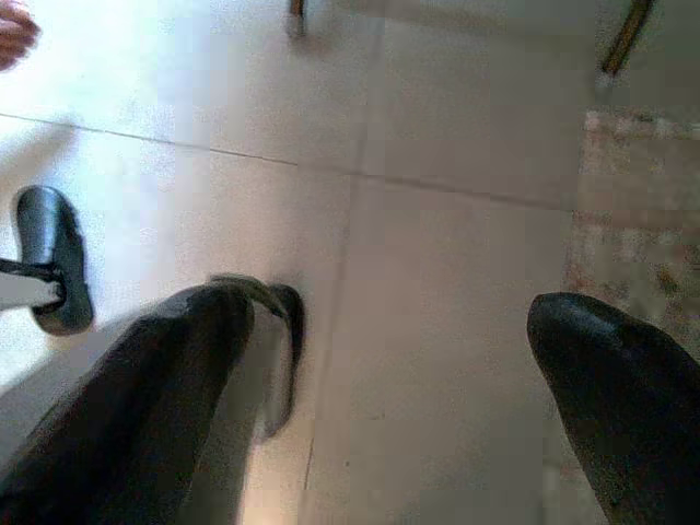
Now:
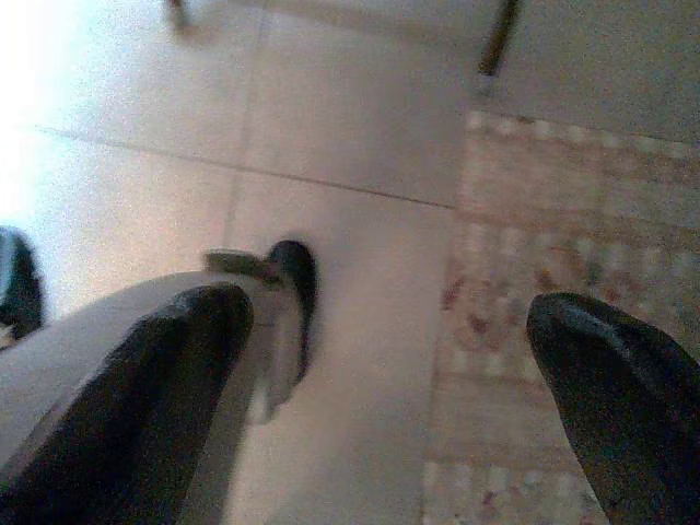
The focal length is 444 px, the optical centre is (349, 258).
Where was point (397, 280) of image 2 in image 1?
[515, 284]
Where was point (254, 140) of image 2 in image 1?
[370, 146]
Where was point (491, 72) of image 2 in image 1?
[613, 70]
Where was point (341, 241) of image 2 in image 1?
[458, 245]
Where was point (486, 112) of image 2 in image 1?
[604, 111]
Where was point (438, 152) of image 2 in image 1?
[554, 153]
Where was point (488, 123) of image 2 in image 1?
[606, 122]
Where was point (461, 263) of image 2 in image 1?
[579, 265]
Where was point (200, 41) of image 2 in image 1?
[316, 48]
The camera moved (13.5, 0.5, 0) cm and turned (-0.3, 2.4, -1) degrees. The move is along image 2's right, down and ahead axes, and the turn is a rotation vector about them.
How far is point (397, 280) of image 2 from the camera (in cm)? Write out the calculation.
Match in image 1: (515, 284)
Lens distortion: small
Without the rotation = (515, 284) rotated by (0.3, -2.4, 1) degrees = (494, 284)
Disparity in x = 494 - 397 = 97 px
Pixels from centre = 494 - 349 = 145 px
Depth = (focal length * move right - pixels from centre * move ahead) / disparity = (444 * 13.5 - 145 * 0) / 97 = (5994 - 0) / 97 = 5994 / 97 = 61.8 cm
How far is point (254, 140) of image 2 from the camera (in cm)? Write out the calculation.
Match in image 1: (370, 146)
Lens distortion: small
Without the rotation = (370, 146) rotated by (0.3, -2.4, 1) degrees = (353, 144)
Disparity in x = 353 - 254 = 99 px
Pixels from centre = 353 - 349 = 4 px
Depth = (focal length * move right - pixels from centre * move ahead) / disparity = (444 * 13.5 - 4 * 0) / 99 = (5994 - 0) / 99 = 5994 / 99 = 60.5 cm
